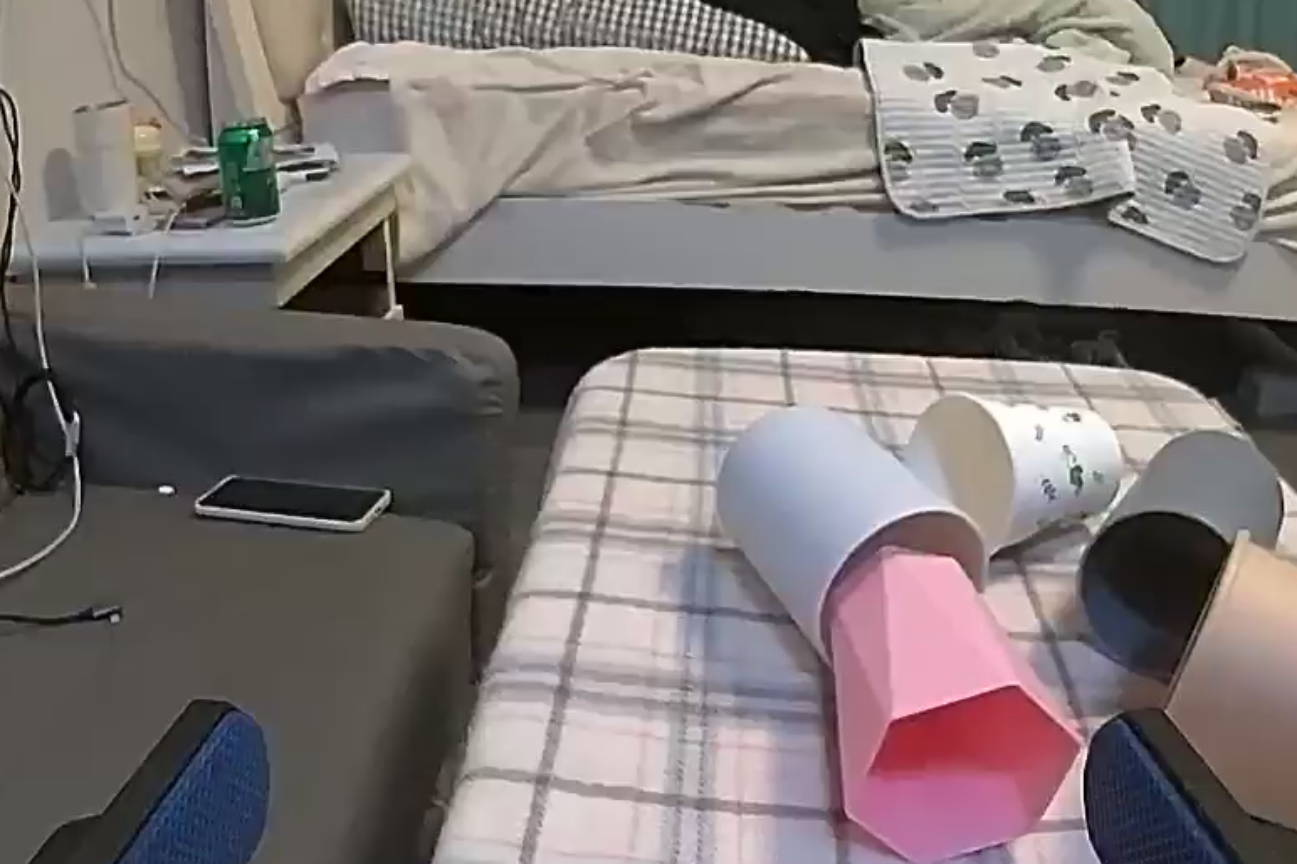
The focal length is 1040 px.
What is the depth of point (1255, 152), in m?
1.443
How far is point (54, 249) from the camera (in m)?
1.038
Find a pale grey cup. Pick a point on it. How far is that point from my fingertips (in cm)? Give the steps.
Where the fingertips would meet: pixel (671, 697), depth: about 13.1 cm
Pale grey cup: pixel (827, 525), depth: about 35.3 cm
Ahead = object depth - fingertip depth = 35.3 - 13.1 = 22.2 cm
Right of the fingertips: about 5.3 cm
Down from the fingertips: about -0.1 cm
Distance = sqrt(ahead^2 + right^2 + down^2) = sqrt(22.2^2 + 5.3^2 + (-0.1)^2) = 22.8 cm
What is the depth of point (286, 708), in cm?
62.8
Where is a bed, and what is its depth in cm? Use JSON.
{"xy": [795, 116], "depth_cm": 150.1}
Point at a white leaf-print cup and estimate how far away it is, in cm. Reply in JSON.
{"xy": [1022, 456], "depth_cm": 41.0}
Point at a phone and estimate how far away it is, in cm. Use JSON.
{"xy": [293, 500], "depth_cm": 84.7}
